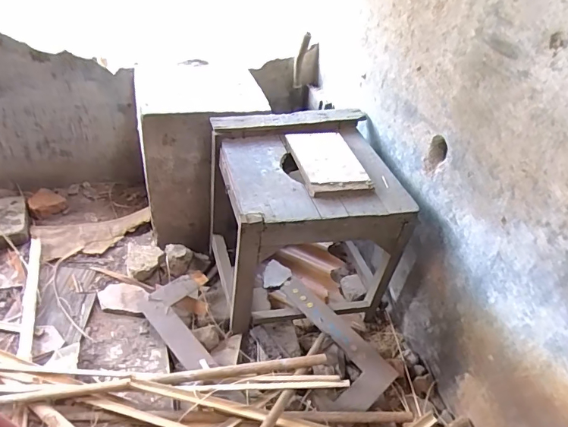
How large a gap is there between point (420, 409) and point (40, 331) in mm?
954

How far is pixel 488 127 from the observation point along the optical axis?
0.841 m

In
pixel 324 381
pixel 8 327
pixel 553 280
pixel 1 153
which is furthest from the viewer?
pixel 1 153

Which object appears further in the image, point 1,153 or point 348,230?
point 1,153

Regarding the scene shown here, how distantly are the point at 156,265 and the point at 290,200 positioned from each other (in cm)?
52.5

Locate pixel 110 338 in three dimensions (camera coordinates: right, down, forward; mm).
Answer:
(-444, 319, 1098)

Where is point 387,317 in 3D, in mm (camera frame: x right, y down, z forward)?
(304, 308, 1269)

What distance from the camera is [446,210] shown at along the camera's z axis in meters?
0.982

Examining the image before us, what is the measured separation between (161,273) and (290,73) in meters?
0.848

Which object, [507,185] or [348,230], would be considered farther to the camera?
[348,230]

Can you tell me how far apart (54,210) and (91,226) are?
0.157 m

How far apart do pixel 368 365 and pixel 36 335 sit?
83.2 centimetres

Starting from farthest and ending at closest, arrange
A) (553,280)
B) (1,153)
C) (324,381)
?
(1,153) > (324,381) > (553,280)

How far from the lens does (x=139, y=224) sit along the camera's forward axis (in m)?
1.398

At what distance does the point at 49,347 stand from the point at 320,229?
0.722m

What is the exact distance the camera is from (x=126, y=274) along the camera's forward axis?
1.254m

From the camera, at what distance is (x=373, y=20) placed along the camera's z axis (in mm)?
1217

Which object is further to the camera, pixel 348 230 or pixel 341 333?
pixel 341 333

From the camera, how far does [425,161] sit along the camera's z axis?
1.035 m

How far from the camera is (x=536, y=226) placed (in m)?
0.765

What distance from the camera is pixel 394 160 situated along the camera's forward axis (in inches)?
45.58

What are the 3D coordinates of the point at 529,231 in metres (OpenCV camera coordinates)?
(0.445, 0.032, 0.778)

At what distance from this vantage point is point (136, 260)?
1.246m
